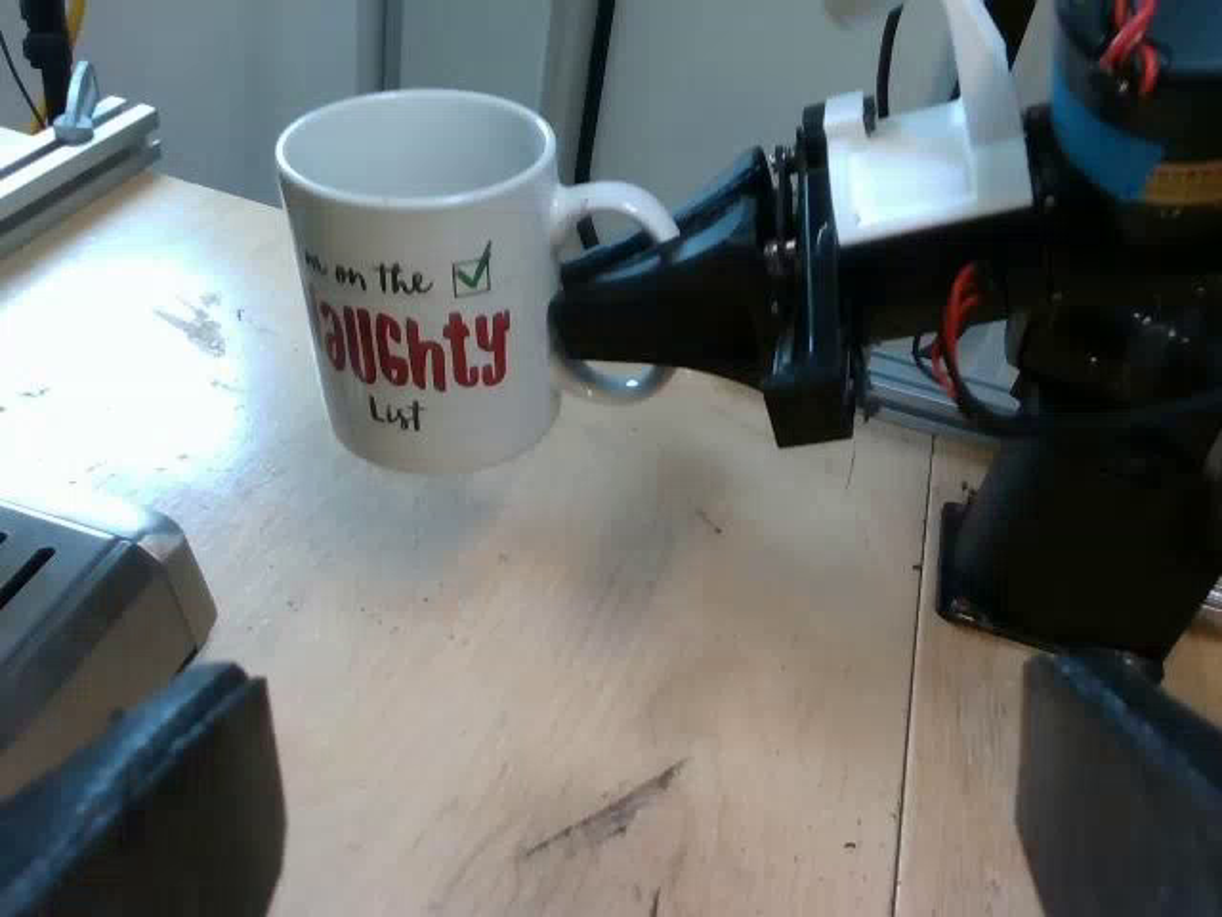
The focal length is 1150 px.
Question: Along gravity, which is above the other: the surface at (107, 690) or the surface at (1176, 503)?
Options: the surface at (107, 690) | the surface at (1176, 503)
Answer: the surface at (1176, 503)

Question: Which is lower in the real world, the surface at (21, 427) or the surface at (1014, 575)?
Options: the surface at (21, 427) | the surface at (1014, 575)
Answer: the surface at (21, 427)

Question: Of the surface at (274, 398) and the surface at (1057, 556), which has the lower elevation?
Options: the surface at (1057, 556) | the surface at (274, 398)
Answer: the surface at (274, 398)

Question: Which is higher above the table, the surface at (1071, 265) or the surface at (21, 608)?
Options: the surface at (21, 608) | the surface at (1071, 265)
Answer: the surface at (1071, 265)

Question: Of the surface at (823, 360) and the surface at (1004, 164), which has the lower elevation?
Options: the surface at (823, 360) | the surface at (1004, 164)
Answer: the surface at (823, 360)

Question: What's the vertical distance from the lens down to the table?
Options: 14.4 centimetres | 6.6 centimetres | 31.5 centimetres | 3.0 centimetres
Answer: 31.5 centimetres

